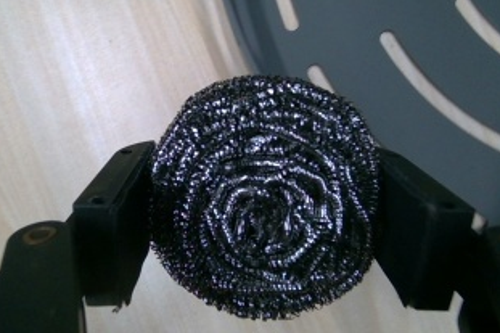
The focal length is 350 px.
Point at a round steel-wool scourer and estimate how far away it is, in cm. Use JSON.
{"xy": [266, 158], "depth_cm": 6.3}
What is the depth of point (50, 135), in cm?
19.8
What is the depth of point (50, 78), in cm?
19.7
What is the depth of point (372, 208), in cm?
6.7
